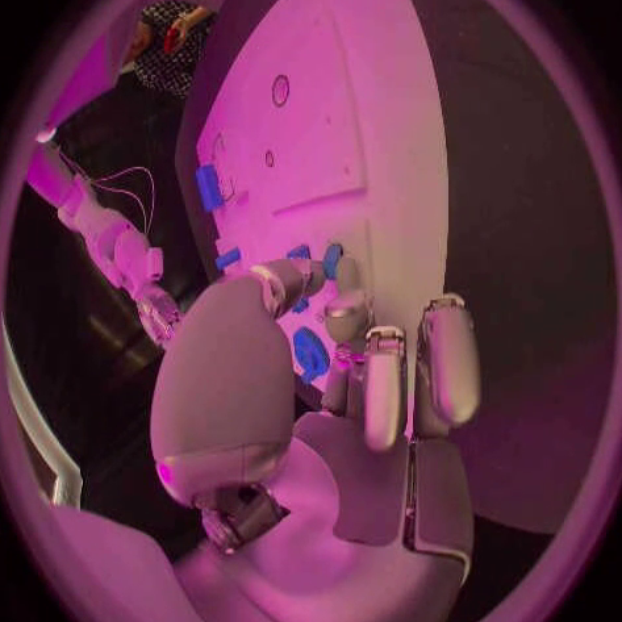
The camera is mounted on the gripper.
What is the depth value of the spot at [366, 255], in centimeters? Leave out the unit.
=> 12.6
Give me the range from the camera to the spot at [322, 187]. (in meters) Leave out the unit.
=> 0.124
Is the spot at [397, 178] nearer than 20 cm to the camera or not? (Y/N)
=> Y
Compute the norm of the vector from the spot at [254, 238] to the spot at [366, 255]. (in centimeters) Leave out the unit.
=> 16.5
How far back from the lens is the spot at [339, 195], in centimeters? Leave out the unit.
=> 12.4
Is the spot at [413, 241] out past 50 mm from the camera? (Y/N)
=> Y
